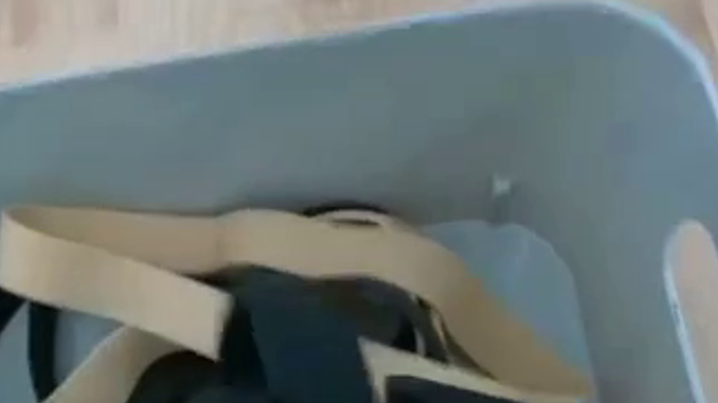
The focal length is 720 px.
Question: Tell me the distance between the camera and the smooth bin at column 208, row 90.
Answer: 15.1 centimeters

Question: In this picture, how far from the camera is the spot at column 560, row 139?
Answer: 16.9 centimeters

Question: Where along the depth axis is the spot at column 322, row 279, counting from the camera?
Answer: 17.5 centimeters

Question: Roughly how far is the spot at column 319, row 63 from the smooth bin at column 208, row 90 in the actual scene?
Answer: 2.4 centimeters

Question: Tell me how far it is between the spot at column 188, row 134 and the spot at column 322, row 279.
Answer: 4.7 centimeters

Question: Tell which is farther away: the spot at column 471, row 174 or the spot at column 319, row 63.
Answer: The spot at column 471, row 174

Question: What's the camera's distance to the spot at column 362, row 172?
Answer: 18.2 centimeters

